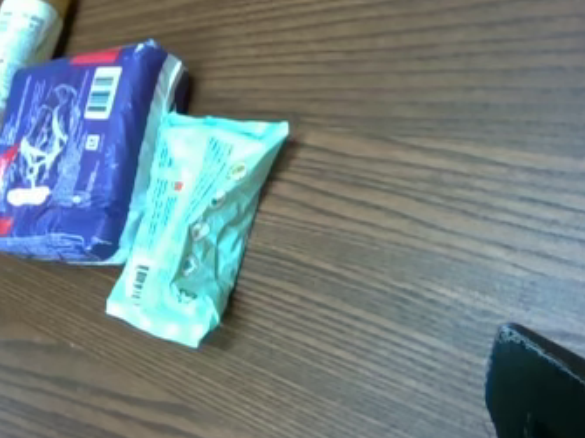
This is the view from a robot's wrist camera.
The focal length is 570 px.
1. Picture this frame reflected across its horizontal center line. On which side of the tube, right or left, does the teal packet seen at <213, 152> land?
right
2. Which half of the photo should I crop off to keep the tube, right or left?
right
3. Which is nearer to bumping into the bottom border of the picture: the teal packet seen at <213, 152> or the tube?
the teal packet
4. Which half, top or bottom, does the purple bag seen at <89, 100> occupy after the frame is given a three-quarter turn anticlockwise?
top
